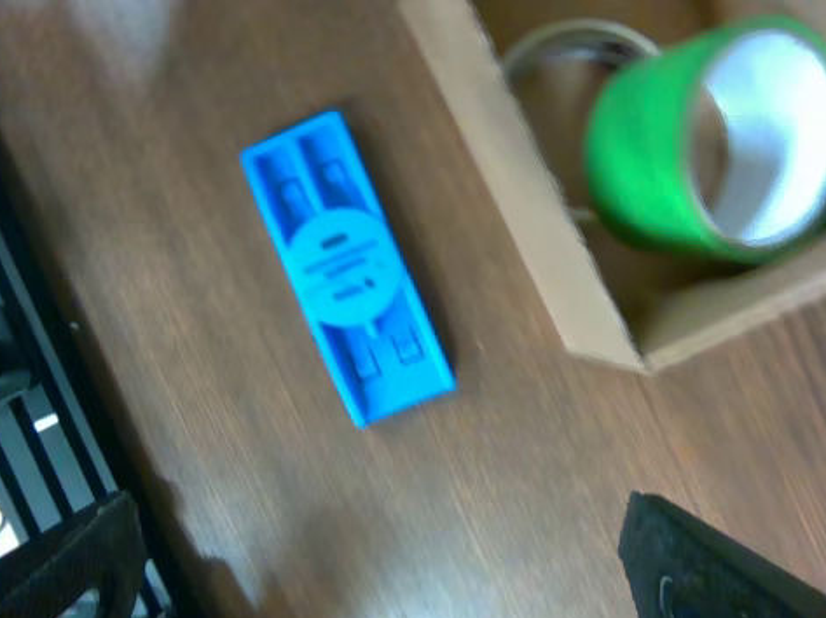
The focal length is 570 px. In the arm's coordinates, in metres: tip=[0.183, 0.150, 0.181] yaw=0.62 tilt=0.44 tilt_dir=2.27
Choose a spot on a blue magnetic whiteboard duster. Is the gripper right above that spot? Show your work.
Blue magnetic whiteboard duster: at (306, 173)
Spot straight below the gripper: (402, 389)
Offset right in the image: about -0.048 m
Offset up in the image: about 0.104 m
Image right, in the arm's axes = (cos(yaw), sin(yaw)) = (cos(0.62), sin(0.62)) = (0.814, 0.581)
Image up, in the arm's axes = (-sin(yaw), cos(yaw)) = (-0.581, 0.814)
Move = offset right * image right + offset up * image up = -0.048 * (0.814, 0.581) + 0.104 * (-0.581, 0.814) = (-0.099, 0.057) m
Target = tip + move = (0.183, 0.150) + (-0.099, 0.057) = (0.084, 0.207) m
Distance to move = sqrt((-0.099)^2 + 0.057^2) = 0.114 m
Lined up (within 0.02 m)? 0.114 >= 0.02, so no
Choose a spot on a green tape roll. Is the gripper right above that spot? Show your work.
Green tape roll: at (760, 61)
Spot straight below the gripper: (402, 389)
Offset right in the image: about 0.141 m
Offset up in the image: about 0.137 m
Image right, in the arm's axes = (cos(yaw), sin(yaw)) = (cos(0.62), sin(0.62)) = (0.814, 0.581)
Image up, in the arm's axes = (-sin(yaw), cos(yaw)) = (-0.581, 0.814)
Move = offset right * image right + offset up * image up = 0.141 * (0.814, 0.581) + 0.137 * (-0.581, 0.814) = (0.035, 0.193) m
Target = tip + move = (0.183, 0.150) + (0.035, 0.193) = (0.218, 0.343) m
Distance to move = sqrt(0.035^2 + 0.193^2) = 0.196 m
Lined up (within 0.02 m)? 0.196 >= 0.02, so no
